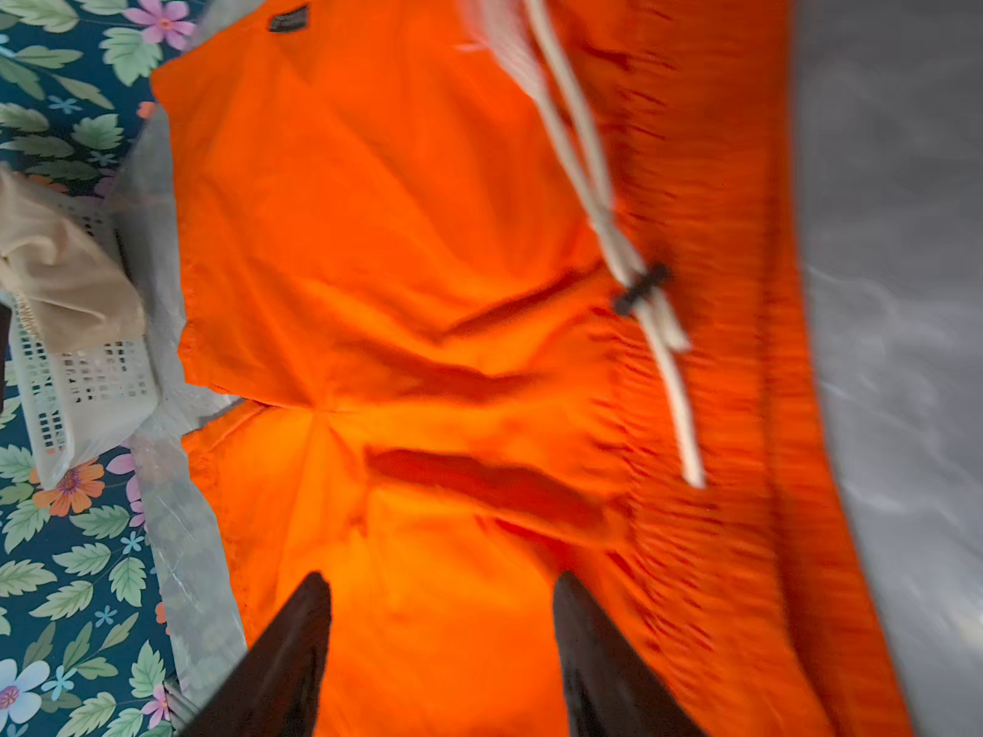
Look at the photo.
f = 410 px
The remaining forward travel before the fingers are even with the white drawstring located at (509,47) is 14.9 centimetres.
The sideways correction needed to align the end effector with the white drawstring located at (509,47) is 3.3 centimetres to the right.
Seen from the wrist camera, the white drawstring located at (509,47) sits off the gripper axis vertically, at 11.8 centimetres up.
